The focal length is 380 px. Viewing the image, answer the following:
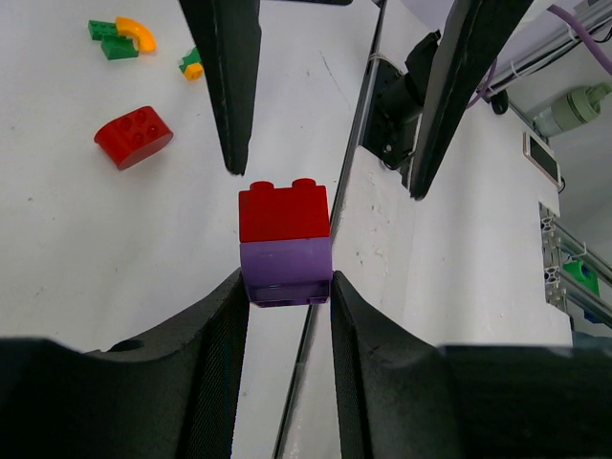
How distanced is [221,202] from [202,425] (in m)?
0.333

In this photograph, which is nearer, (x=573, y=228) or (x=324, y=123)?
(x=324, y=123)

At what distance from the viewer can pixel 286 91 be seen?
0.497 meters

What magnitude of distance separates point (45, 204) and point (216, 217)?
14.9 centimetres

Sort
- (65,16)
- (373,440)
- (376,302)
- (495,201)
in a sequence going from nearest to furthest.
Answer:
1. (373,440)
2. (65,16)
3. (376,302)
4. (495,201)

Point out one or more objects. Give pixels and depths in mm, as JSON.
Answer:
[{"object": "red brick", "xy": [284, 213], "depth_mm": 130}, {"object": "purple brick", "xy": [285, 273], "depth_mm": 128}]

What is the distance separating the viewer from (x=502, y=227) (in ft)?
2.351

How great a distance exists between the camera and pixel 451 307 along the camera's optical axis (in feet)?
1.880

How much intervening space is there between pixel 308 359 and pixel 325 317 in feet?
0.164

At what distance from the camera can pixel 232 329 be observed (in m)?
0.111

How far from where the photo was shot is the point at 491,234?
0.688m

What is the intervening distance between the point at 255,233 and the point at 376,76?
0.544m

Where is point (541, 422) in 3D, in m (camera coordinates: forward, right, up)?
(0.030, 0.019, -0.015)

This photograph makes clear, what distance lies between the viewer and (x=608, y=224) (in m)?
1.207

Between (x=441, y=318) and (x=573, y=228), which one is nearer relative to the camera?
(x=441, y=318)

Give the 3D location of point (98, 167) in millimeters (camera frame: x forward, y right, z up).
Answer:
(339, -188, 58)

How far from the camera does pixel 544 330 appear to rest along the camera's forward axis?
27.23 inches

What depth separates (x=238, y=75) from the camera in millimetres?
130
